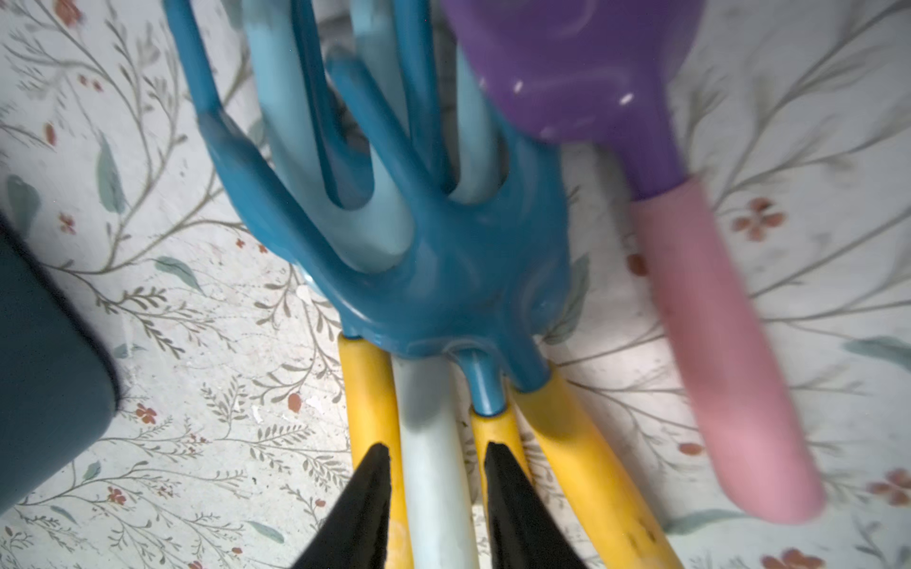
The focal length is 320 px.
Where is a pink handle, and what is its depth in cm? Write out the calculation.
Pixel: (735, 386)
Edges: (662, 194), (786, 523)
Span in pixels = √((786 − 662)² + (523 − 194)²) = 352 px
True span ≈ 10.9 cm
Distance from the camera = focal length × true span / span in pixels = 320 × 10.9 / 352 = 9.9 cm
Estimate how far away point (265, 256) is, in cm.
13.8
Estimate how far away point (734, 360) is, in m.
0.093
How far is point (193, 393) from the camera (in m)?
0.170
